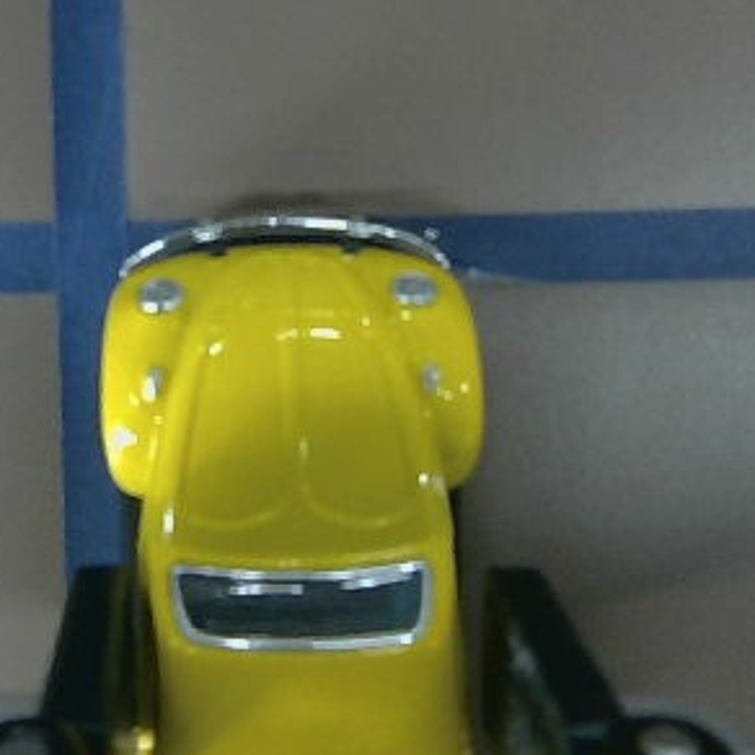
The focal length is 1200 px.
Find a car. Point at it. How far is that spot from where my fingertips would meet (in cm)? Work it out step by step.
Where the fingertips would meet: pixel (309, 636), depth ≈ 16.0 cm
Car: pixel (293, 461), depth ≈ 13.9 cm
Ahead = object depth − fingertip depth = 13.9 − 16.0 = -2.1 cm
Right of the fingertips ≈ -0.4 cm
Down from the fingertips ≈ -2.8 cm
Distance = √(ahead² + right² + down²) = √((-2.1)² + (-0.4)² + (-2.8)²) = 3.5 cm
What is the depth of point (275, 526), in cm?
13.6
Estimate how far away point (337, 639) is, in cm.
13.2
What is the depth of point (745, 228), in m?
0.17
